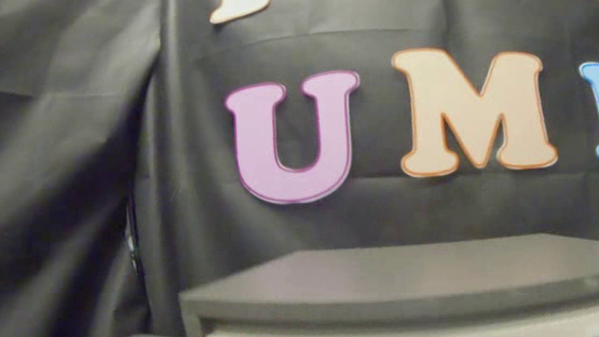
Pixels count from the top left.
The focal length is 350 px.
### distance camera the spot at 236,172
Give it in cm.
69.5 cm

### What is the depth value of the spot at 530,31, in cm?
57.5 cm

### the depth at the spot at 107,134, in cm?
69.6 cm

